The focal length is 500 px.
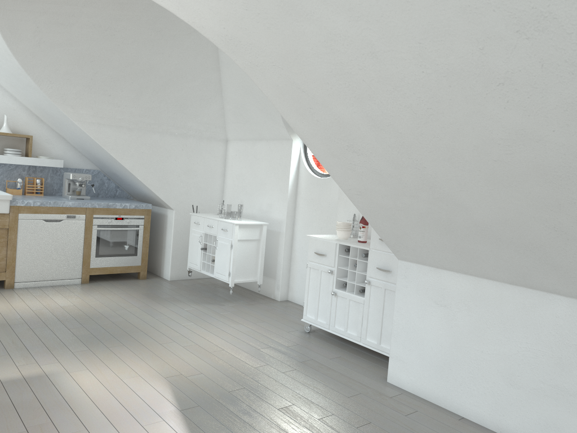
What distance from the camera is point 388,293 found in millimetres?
3961

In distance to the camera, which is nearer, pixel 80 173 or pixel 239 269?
pixel 239 269

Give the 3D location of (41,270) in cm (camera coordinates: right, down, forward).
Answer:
(-276, 77, 557)

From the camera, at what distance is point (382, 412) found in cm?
317

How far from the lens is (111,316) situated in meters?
4.70

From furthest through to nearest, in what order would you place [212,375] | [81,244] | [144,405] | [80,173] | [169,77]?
[80,173], [81,244], [169,77], [212,375], [144,405]

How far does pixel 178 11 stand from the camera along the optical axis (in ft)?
8.34

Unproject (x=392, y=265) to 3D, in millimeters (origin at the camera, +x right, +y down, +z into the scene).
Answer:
(817, 505, 3923)

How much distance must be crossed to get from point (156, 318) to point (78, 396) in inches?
67.7

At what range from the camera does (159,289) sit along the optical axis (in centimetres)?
590

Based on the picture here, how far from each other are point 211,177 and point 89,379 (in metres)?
3.69

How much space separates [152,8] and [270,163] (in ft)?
7.33

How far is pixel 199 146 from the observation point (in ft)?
21.4

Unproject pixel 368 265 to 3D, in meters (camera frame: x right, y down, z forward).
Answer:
(0.66, 0.53, 4.11)

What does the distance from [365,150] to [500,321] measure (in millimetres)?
1390

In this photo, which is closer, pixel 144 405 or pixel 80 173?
pixel 144 405

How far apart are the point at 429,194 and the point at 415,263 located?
0.98m

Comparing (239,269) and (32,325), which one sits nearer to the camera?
(32,325)

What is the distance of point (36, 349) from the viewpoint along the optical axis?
12.3ft

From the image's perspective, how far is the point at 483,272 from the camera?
10.1ft

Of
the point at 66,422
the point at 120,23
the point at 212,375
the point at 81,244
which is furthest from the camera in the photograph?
the point at 81,244

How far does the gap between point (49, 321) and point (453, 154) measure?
381cm

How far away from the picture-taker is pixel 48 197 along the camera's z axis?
6.11 metres
